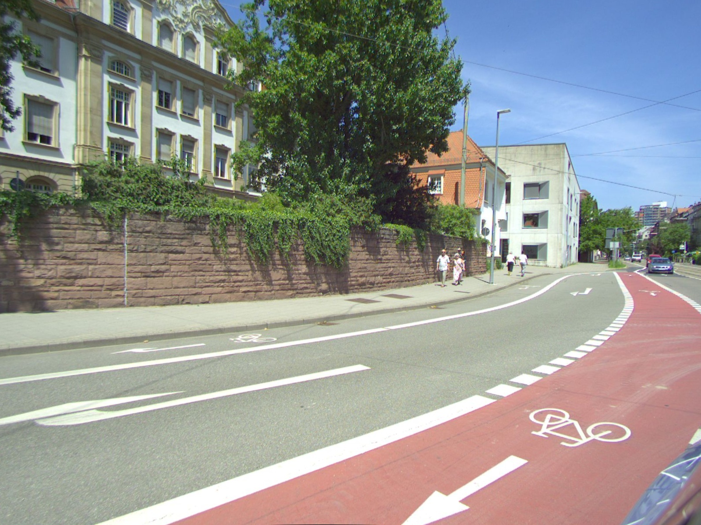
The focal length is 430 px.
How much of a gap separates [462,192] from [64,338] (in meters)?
26.7

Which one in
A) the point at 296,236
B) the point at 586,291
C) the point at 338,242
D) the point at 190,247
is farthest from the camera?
the point at 586,291

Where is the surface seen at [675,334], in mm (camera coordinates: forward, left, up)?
(9117, -6493, -1390)

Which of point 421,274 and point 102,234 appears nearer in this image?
point 102,234

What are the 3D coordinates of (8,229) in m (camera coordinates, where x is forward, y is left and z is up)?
(8.93, 7.34, 0.68)

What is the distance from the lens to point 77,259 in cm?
966

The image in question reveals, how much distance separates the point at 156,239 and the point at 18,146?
21330 mm

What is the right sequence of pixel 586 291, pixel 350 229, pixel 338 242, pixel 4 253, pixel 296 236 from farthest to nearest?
pixel 586 291, pixel 350 229, pixel 338 242, pixel 296 236, pixel 4 253

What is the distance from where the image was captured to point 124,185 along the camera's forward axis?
34.2 feet

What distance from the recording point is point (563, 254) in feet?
165

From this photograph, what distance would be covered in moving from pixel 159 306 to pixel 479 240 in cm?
2263

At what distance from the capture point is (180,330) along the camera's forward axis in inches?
319

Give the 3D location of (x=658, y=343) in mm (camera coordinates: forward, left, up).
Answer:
(8125, -5485, -1391)

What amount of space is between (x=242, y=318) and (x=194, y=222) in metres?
3.23

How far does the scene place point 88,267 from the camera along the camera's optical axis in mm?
9783

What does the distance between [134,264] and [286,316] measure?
3983mm

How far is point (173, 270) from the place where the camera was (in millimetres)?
10923

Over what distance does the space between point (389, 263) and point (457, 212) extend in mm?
10316

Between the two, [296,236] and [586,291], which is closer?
[296,236]

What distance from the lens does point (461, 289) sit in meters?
18.2

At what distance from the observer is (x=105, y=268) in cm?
998

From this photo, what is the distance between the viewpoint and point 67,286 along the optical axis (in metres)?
9.58

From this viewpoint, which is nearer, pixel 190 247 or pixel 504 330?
pixel 504 330
